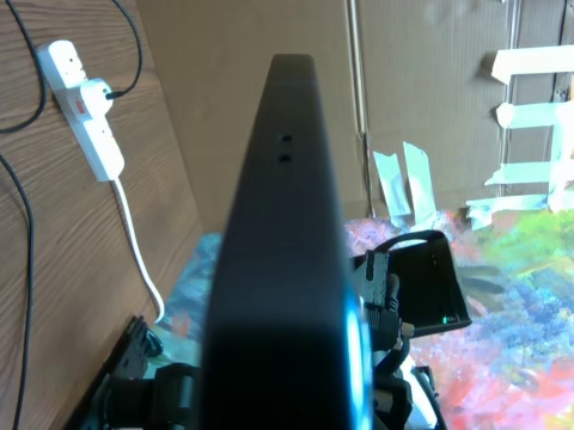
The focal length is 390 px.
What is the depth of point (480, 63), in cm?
79.5
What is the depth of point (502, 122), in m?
0.842
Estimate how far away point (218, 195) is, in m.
0.997
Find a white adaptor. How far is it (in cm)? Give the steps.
Location: (79, 91)
Edges: (56, 41), (121, 169)
Span in pixels = √((121 − 56)² + (169 − 41)²) = 144 px
Real span ≈ 20.1 cm
Depth = focal length × real span / span in pixels = 390 × 20.1 / 144 = 54.4 cm
